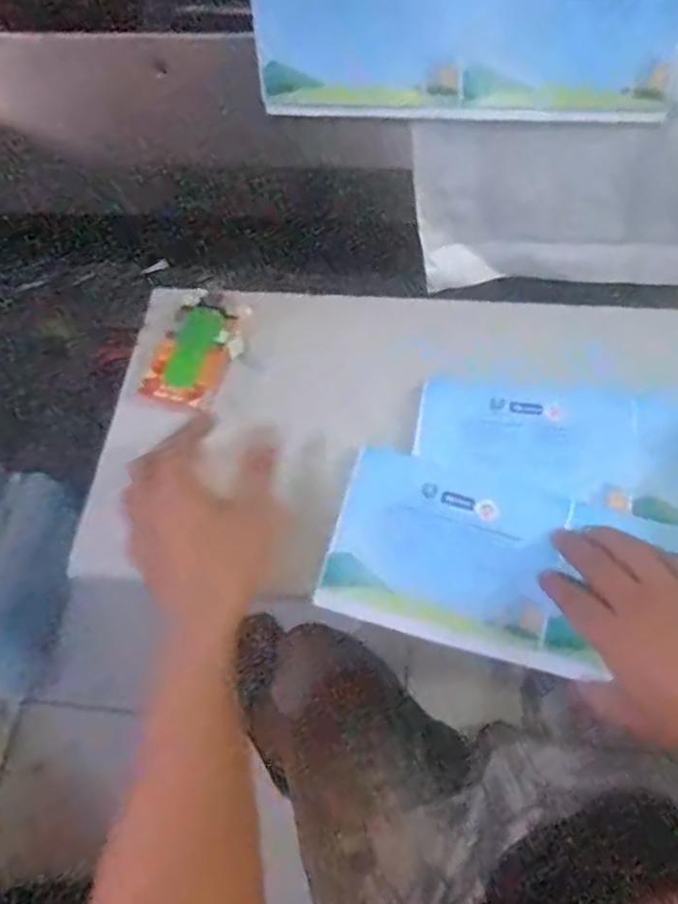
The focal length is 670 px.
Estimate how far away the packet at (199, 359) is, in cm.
52.8
